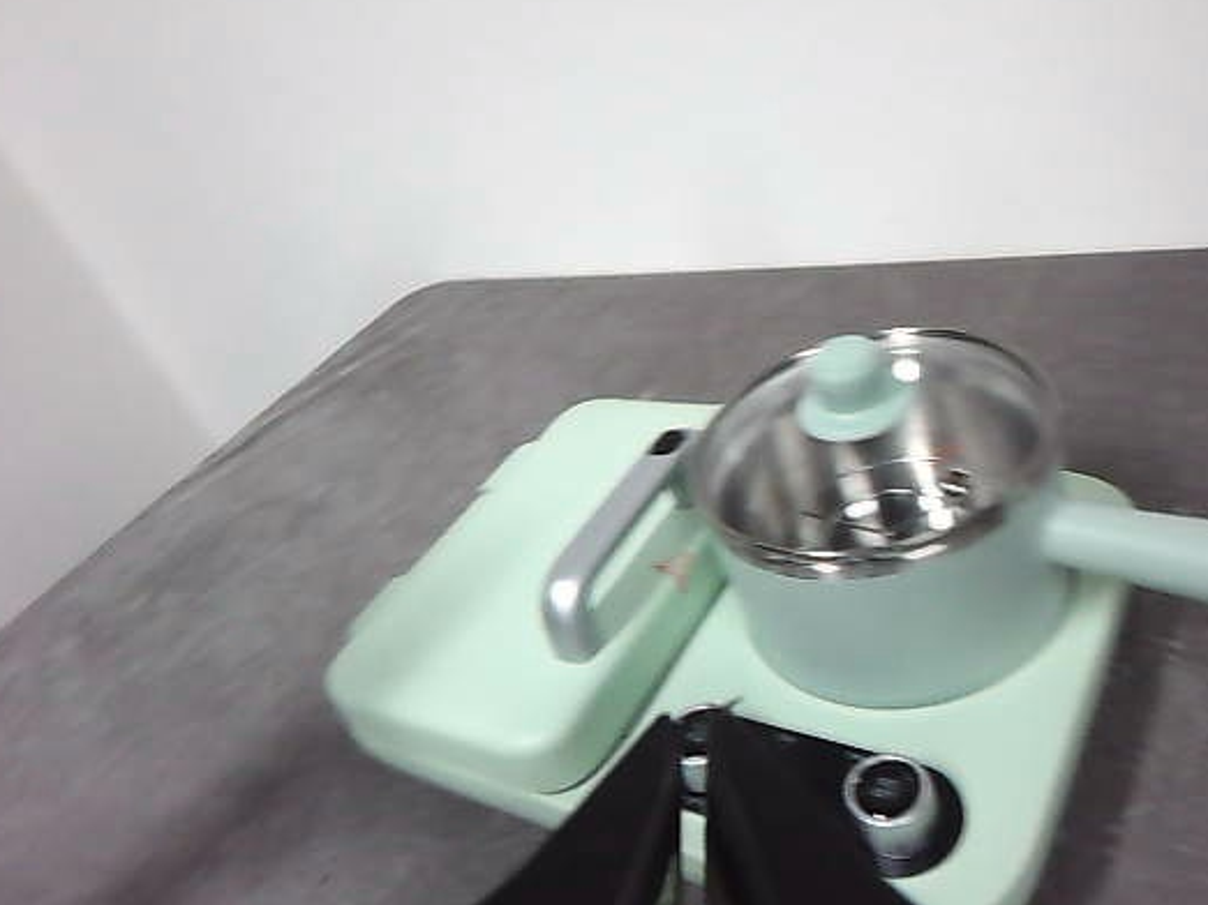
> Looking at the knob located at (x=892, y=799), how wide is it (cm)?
3.2
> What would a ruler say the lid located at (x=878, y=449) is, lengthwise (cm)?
15.4
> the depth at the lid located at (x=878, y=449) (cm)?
43.0
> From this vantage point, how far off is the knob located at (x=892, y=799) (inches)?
15.5
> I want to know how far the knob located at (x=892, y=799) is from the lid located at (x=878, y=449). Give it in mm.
139
